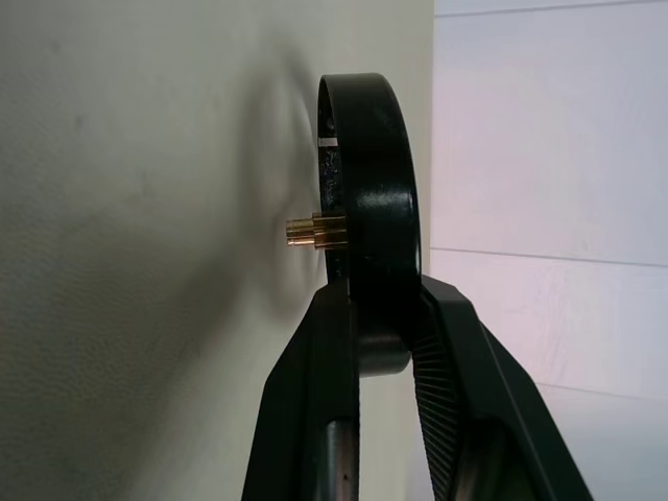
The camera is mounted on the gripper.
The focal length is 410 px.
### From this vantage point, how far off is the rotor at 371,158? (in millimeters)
83 millimeters

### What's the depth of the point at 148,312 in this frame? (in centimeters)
8.5 centimeters

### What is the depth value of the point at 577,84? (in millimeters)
525 millimeters

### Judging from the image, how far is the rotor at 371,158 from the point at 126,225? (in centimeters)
4.9 centimeters

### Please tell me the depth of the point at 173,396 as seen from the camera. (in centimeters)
9.1 centimeters

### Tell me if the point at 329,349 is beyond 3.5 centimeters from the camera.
yes

